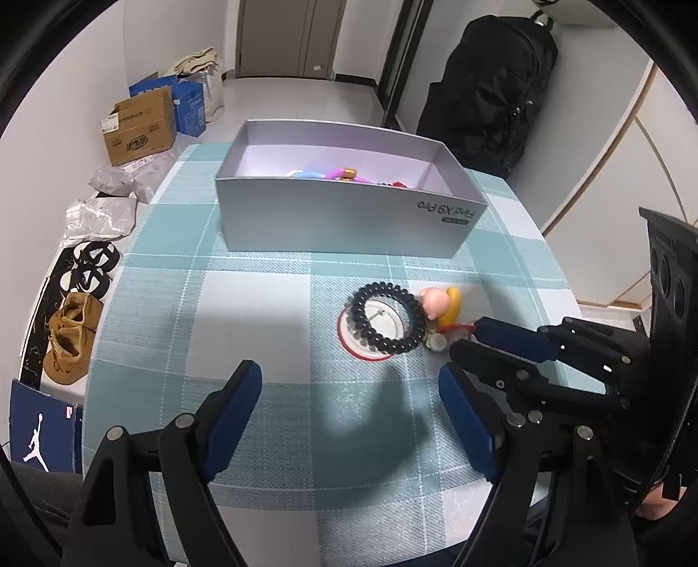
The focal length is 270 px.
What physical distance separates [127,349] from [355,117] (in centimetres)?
162.5

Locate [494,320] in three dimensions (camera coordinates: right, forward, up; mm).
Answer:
(92, 152, -15)

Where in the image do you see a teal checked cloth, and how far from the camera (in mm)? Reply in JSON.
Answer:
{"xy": [261, 305], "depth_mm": 162}

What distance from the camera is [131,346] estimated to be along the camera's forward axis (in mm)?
126

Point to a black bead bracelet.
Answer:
[388,319]

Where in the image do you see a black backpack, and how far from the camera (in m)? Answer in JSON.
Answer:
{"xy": [488, 87], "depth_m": 0.309}

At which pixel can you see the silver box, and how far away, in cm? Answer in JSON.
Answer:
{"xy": [349, 218], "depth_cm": 16.7}

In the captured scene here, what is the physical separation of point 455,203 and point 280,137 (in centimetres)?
15.3

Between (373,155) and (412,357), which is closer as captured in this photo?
(412,357)

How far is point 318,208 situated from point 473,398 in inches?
5.21

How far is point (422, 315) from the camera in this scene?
17.0cm

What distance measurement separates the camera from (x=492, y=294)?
0.668 feet

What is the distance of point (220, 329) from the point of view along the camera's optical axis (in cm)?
14.8

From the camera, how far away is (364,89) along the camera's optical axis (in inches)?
68.61

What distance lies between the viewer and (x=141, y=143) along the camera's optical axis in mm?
616

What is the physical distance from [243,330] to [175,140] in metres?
1.054

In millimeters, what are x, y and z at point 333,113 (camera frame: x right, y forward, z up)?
(-85, 1295, 1068)

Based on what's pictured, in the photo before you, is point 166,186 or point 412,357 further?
point 166,186

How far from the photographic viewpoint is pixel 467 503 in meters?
0.114

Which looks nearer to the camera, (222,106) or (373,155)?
(373,155)

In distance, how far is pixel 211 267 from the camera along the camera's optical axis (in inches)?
6.64
